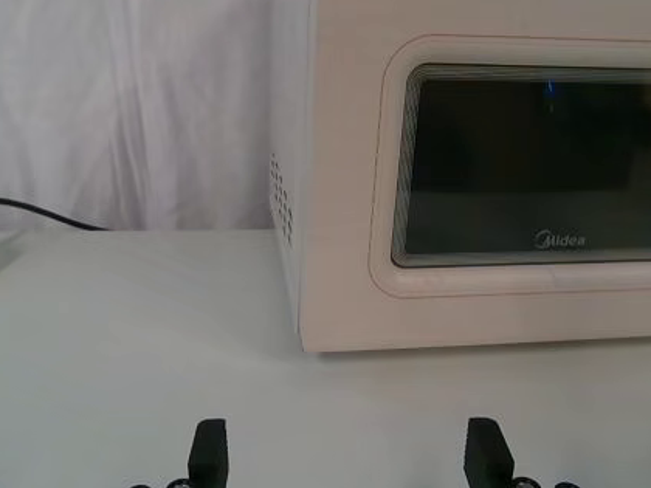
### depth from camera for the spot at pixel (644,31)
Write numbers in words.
Thirty-four centimetres

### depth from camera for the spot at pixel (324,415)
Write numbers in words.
Thirty-seven centimetres

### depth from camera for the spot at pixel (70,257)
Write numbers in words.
Fifty-five centimetres

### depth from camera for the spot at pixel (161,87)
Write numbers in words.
Sixty-three centimetres

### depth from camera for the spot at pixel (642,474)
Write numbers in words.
Thirty-three centimetres

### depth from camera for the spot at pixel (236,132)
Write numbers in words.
Sixty-six centimetres

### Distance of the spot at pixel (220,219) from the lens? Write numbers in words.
Seventy centimetres

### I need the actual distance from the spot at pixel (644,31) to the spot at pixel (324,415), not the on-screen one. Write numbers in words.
Twenty-eight centimetres

